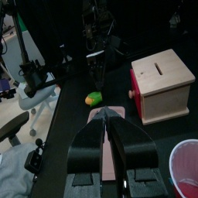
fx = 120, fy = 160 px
Determine whether the spot at [110, 103] is located at a distance greater than 43 cm from the camera. True or false? True.
Tell me the distance from the viewpoint to the pale wooden box near [164, 83]. Use cm. Answer in a sentence. From the viewpoint of this photo, the pale wooden box near [164, 83] is 34.5 cm away.
The spot at [114, 103] nearer to the lens than the spot at [184, 131]? True or false? False.
depth of the spot at [155, 108] relative to the spot at [121, 122], how much more
Use cm. Answer in a sentence. Taking the spot at [121, 122] as the reference, the spot at [155, 108] is farther away by 27.9 cm.
